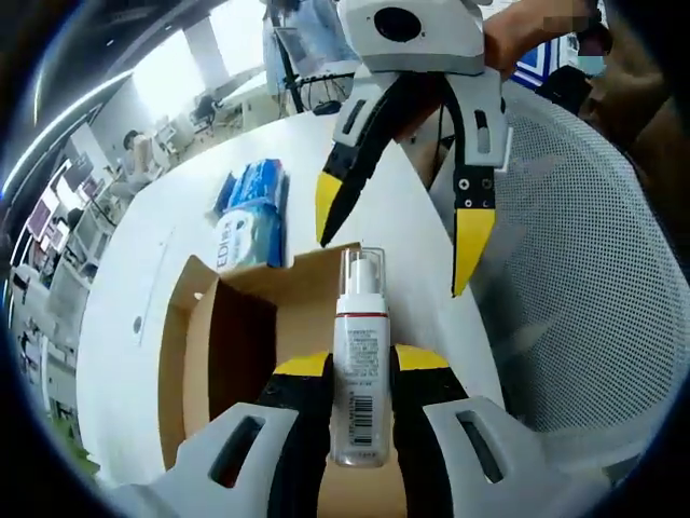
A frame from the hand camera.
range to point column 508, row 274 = 22.4 cm
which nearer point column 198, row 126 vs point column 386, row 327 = Point column 386, row 327
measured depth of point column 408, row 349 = 10.3 cm
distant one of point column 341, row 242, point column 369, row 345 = Point column 341, row 242
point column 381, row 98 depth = 11.7 cm
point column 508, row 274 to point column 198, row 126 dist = 484.4 cm
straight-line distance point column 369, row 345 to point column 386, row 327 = 1.3 cm
